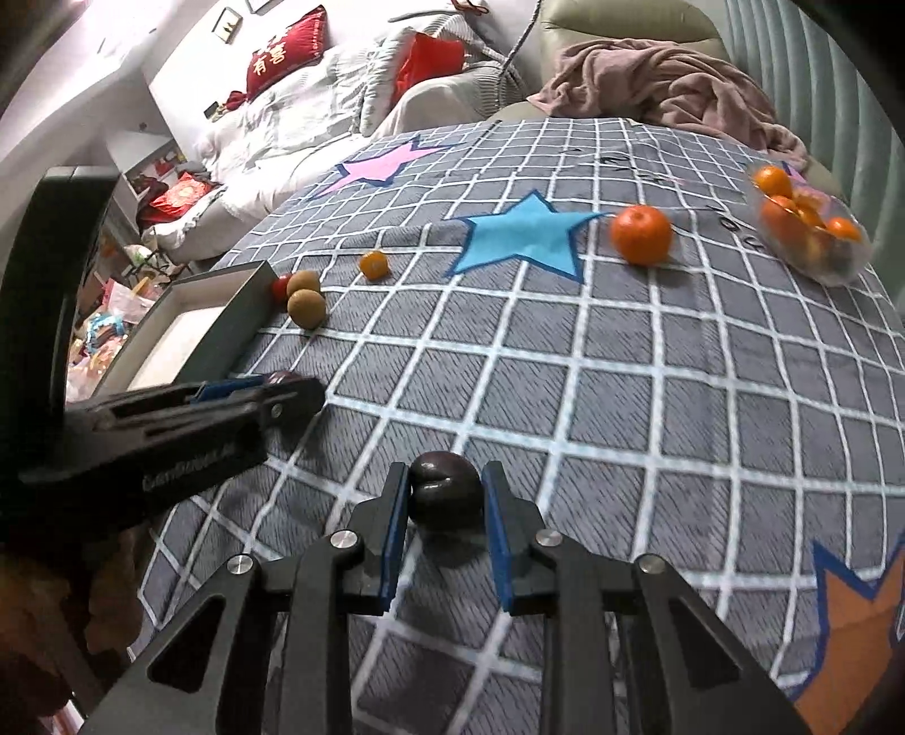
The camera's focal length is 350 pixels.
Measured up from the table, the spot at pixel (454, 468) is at 2 cm.
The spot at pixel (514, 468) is 0 cm above the table.
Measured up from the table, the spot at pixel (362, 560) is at 5 cm.
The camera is 13 cm above the table.
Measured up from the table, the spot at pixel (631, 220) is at 3 cm.
